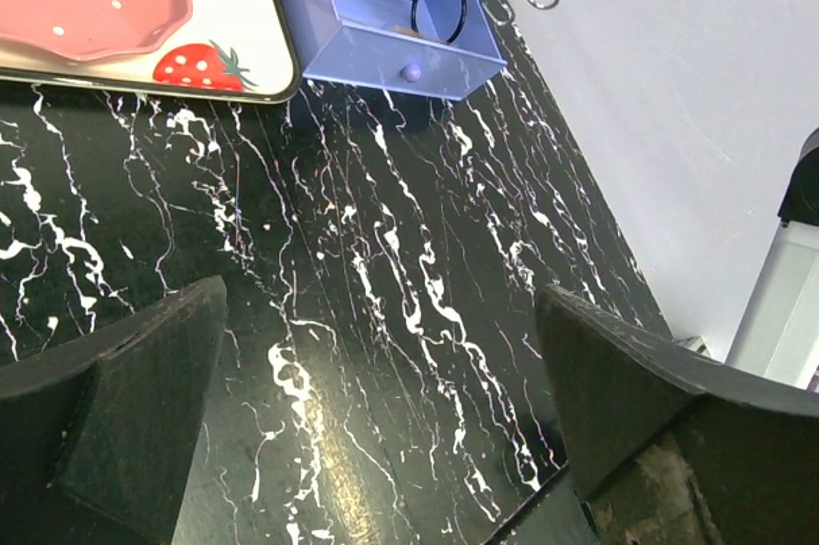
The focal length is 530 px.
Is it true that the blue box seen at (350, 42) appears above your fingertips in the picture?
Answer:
yes
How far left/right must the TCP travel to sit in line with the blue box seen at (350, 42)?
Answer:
left: 3.5cm
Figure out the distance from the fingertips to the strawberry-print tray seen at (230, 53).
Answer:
approximately 36.0cm
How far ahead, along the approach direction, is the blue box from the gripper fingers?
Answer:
approximately 33.9cm
